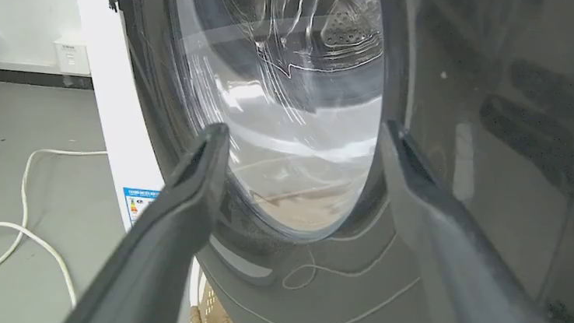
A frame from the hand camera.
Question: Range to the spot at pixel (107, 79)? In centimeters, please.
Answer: Approx. 51.2 cm.

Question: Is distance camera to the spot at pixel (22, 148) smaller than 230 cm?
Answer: Yes.

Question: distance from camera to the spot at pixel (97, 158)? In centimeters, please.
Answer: Approx. 91.2 cm.

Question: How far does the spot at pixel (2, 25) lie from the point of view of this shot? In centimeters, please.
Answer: Approx. 106.9 cm.

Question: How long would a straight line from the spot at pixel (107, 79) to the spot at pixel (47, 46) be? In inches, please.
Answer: Approx. 30.5 in.

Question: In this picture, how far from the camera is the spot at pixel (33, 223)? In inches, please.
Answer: Approx. 29.8 in.

